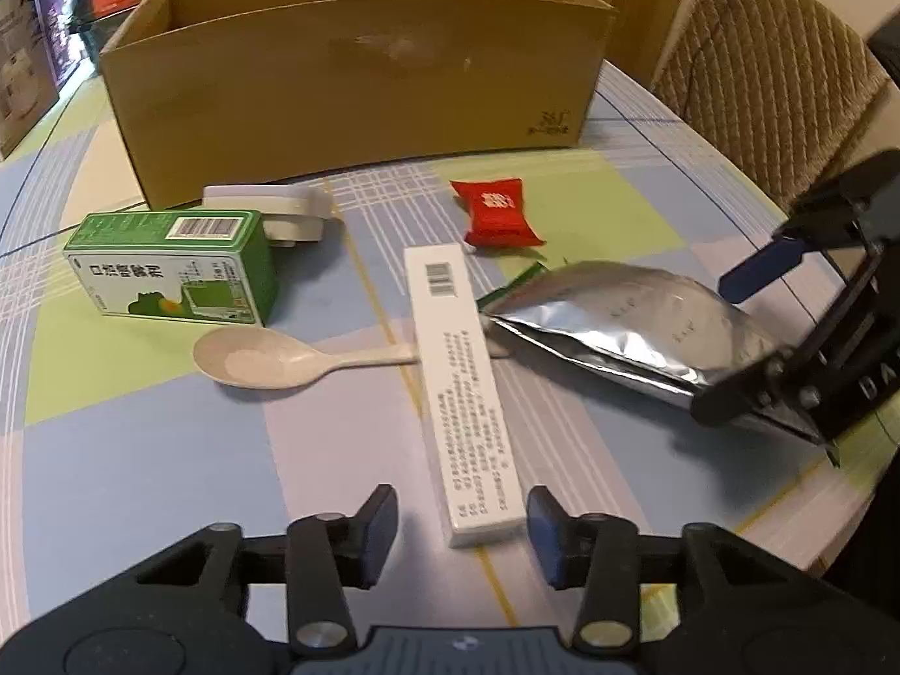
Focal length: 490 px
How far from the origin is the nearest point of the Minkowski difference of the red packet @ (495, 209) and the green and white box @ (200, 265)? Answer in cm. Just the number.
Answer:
10.9
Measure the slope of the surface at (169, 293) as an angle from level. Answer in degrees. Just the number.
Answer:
90
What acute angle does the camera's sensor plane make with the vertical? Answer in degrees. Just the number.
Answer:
53
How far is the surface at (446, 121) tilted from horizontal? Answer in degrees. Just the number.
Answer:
88
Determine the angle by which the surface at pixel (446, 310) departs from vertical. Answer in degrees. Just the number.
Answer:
82
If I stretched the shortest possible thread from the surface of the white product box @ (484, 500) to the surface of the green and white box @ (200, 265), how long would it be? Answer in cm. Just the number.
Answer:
6.8
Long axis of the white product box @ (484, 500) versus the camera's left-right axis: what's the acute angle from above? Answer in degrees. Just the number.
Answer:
80
